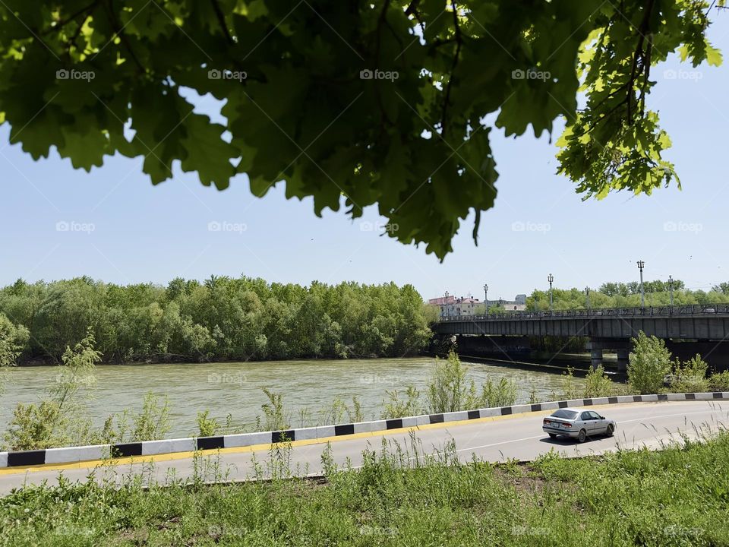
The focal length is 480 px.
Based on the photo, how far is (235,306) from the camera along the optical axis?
6034 centimetres

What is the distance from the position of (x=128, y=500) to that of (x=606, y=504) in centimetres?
614

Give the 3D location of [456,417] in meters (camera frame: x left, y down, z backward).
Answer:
(-2.90, 4.56, -15.27)

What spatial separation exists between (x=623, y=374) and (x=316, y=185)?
1724 inches

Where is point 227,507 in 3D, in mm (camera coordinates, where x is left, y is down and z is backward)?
(1730, 2947, -6082)

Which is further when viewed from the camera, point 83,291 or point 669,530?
point 83,291

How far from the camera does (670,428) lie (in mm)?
13586

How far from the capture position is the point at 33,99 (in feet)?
4.81

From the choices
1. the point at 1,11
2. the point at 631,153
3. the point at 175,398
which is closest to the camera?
the point at 1,11

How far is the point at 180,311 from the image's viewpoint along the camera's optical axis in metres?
61.1

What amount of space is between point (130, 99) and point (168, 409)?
789 inches

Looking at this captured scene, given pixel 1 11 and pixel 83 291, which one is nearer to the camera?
pixel 1 11

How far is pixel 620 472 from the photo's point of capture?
7539 mm

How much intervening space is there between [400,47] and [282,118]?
0.48m

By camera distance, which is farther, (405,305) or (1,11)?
(405,305)

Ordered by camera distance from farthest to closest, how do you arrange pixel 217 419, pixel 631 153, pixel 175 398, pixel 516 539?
pixel 175 398 → pixel 217 419 → pixel 631 153 → pixel 516 539

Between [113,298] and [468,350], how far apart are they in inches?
1933

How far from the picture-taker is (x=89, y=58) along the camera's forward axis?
63.9 inches

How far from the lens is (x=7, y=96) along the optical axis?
1432 mm

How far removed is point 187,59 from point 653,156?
5748 mm

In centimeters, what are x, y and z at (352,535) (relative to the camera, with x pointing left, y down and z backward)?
(12, 279, -512)

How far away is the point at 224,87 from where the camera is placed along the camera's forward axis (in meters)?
1.47

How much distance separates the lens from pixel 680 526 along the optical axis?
16.3 feet
